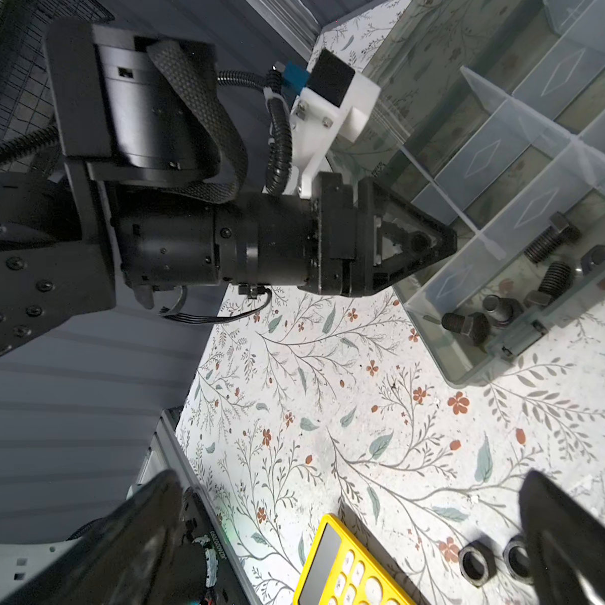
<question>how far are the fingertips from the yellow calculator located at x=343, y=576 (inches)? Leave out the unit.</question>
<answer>9.7</answer>
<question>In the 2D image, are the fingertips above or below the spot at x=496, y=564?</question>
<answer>above</answer>
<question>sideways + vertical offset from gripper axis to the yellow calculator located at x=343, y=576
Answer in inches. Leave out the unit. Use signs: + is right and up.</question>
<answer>(-0.2, -9.1)</answer>
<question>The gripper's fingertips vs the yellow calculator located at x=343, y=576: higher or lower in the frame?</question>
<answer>higher</answer>
